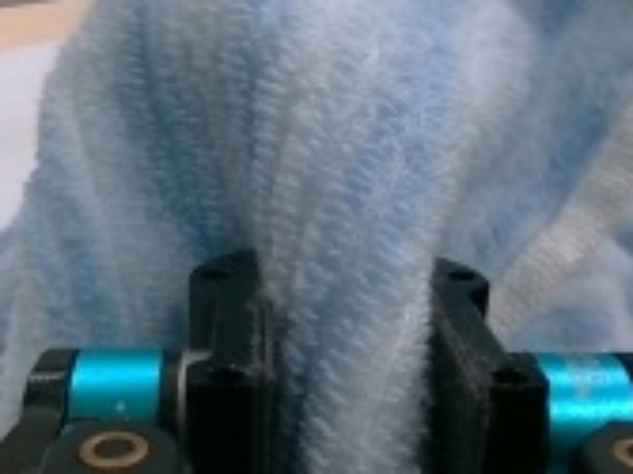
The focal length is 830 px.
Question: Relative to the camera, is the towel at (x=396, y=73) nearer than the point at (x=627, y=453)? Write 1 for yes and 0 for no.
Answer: 0

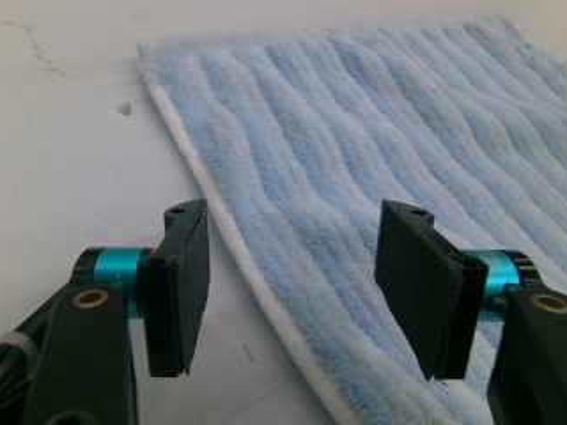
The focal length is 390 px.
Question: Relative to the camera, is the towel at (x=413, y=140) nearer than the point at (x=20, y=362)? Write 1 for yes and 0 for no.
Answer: 0

